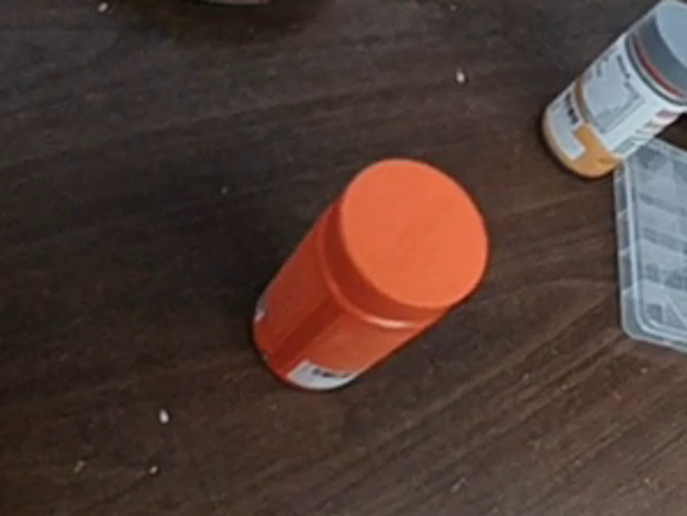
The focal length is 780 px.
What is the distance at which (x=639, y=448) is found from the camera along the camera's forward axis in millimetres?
373

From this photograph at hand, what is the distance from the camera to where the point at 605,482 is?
35.7cm

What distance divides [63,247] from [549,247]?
245 millimetres

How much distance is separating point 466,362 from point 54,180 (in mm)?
203

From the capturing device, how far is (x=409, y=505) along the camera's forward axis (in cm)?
31.8

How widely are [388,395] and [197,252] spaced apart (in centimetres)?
10.3

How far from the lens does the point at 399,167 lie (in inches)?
9.89

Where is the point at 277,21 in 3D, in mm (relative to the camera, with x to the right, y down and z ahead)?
(-36, -124, 397)

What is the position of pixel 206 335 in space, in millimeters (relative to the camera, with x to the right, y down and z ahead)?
(-57, 32, 318)

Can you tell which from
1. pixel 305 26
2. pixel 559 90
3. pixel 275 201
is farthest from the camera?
pixel 559 90

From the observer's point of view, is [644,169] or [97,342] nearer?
[97,342]

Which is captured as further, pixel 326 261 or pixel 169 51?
pixel 169 51

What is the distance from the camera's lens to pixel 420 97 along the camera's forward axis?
412 millimetres

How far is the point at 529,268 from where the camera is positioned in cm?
39.3

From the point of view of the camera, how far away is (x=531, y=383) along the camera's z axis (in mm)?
365

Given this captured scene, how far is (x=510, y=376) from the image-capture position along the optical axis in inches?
14.26

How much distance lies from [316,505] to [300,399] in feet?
0.15

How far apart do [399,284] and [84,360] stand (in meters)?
0.14

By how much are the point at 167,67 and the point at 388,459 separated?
208 mm

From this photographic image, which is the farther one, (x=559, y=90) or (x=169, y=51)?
(x=559, y=90)

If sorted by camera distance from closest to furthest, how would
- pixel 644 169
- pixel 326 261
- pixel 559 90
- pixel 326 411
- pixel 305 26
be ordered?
1. pixel 326 261
2. pixel 326 411
3. pixel 305 26
4. pixel 644 169
5. pixel 559 90

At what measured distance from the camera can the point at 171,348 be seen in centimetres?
31.0

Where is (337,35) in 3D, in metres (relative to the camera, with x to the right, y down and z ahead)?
(-0.004, -0.120, 0.408)
